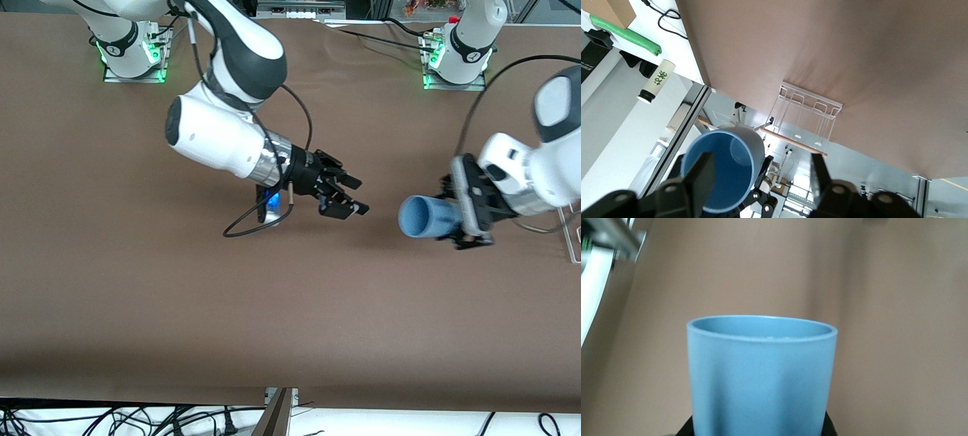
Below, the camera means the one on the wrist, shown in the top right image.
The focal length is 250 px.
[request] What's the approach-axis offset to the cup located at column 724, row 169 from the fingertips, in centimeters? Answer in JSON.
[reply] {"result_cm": 12.6}
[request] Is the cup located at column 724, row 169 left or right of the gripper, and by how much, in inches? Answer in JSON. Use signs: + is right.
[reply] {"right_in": -2.2}
